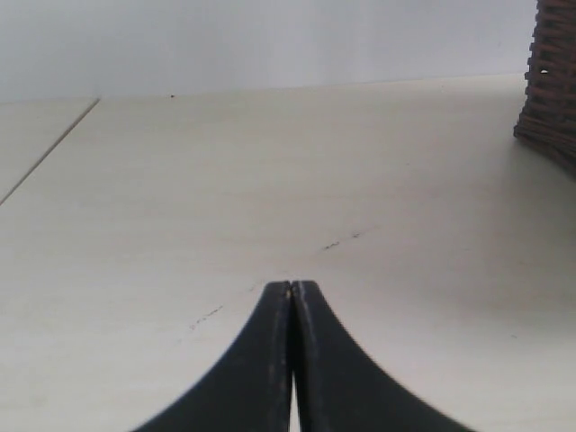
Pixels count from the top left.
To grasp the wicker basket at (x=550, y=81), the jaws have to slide right.
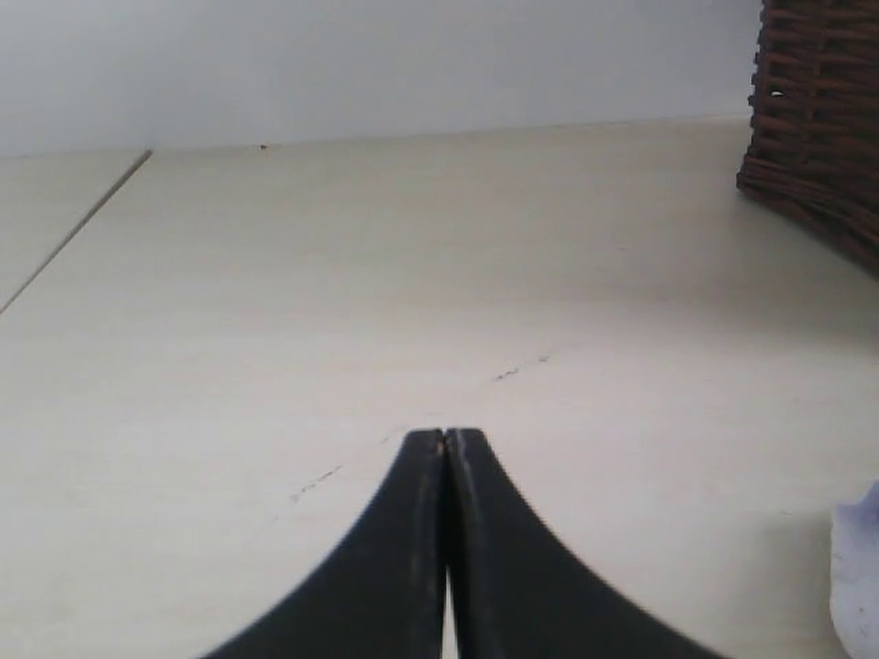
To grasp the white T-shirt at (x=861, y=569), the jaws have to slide right.
